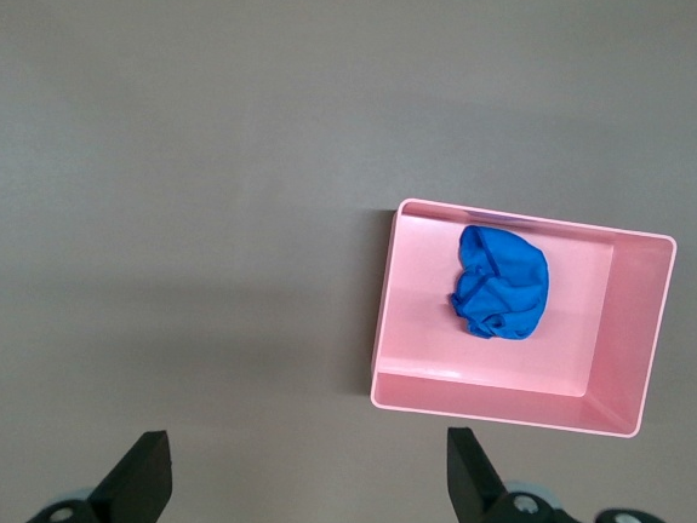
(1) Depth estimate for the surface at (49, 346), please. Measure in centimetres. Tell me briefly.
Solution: Along the camera's viewing axis, the surface at (49, 346) is 62.0 cm out.
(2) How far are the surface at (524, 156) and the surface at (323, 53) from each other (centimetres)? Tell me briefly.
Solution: The 3D distance between the surface at (524, 156) and the surface at (323, 53) comes to 29.5 cm.
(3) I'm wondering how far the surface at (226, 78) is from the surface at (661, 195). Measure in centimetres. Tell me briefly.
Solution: The real-world distance between the surface at (661, 195) and the surface at (226, 78) is approximately 59.7 cm.
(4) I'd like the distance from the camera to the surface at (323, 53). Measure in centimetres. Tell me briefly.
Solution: The surface at (323, 53) sits 60.1 cm from the camera.
